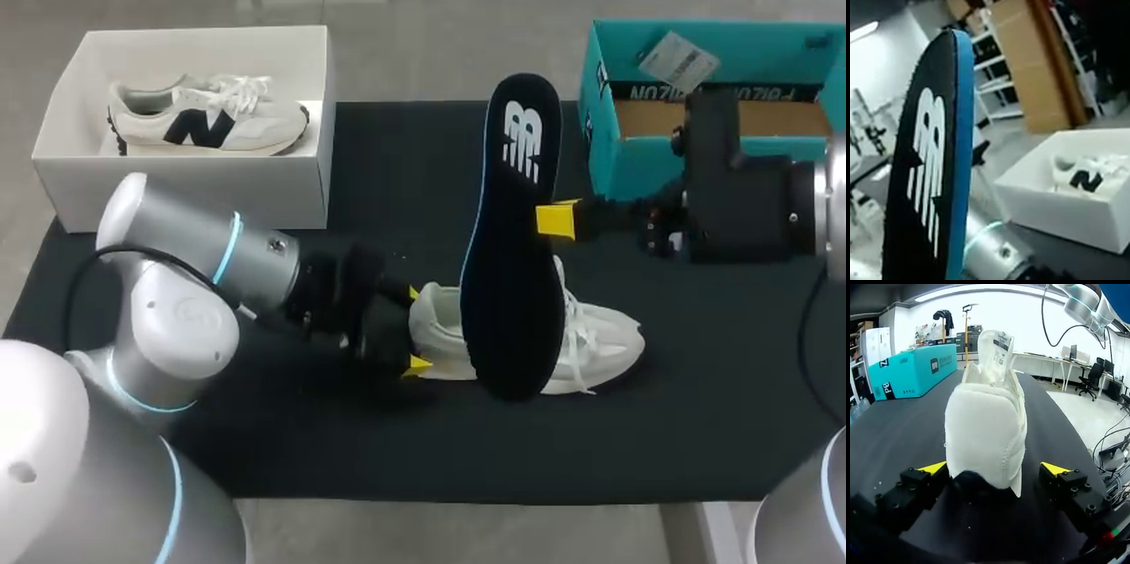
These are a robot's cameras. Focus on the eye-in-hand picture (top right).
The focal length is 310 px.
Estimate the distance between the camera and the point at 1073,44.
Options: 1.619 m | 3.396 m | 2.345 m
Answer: 3.396 m
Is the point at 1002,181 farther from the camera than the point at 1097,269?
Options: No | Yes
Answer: Yes
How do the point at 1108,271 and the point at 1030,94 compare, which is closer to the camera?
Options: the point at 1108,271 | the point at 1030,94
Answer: the point at 1108,271
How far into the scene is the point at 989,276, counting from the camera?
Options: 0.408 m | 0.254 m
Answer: 0.408 m
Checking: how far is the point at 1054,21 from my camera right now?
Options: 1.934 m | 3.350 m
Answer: 3.350 m
